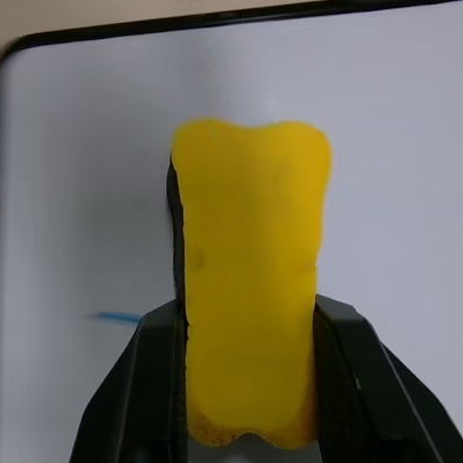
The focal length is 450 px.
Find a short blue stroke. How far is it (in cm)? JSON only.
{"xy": [117, 315], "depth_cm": 10.8}
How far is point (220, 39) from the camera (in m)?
0.123
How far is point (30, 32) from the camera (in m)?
0.124
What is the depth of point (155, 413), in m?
0.064
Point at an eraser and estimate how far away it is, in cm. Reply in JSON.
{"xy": [251, 308], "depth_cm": 8.6}
